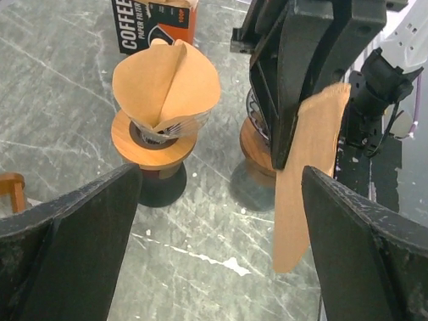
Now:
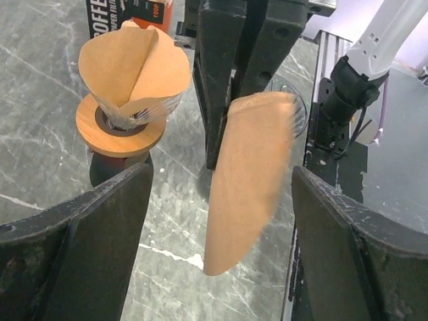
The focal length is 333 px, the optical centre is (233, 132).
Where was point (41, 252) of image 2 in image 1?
on the gripper
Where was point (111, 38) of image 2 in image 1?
[142, 57]
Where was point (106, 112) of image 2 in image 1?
[139, 127]
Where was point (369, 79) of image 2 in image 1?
[404, 72]
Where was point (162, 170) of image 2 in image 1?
[194, 174]
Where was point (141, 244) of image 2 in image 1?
[177, 249]
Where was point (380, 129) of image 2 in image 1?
[415, 122]
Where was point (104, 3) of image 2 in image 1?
[131, 12]
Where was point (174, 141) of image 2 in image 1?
[205, 145]
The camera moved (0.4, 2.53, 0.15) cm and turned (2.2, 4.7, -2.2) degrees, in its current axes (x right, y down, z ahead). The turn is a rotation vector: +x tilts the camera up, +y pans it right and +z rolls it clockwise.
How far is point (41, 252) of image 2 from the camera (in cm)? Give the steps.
In image 1: it moves with the camera, so can't triangulate
Depth by eye ≈ 7.0 cm
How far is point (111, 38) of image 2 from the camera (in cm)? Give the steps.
In image 1: (142, 57)
Lens distortion: small
Without the rotation = (142, 57) rotated by (-2.2, -4.7, 2.2) degrees = (116, 65)
Parallax in y = 65 - 38 = 27 px
Pixels from centre = 65 - 132 = -67 px
Depth = (focal length × move down - pixels from centre × move ahead) / parallax = (333 × 2.53 - (-67) × 0.15) / 27 = (842.49 - (-10.05)) / 27 = 852.54 / 27 = 31.6 cm
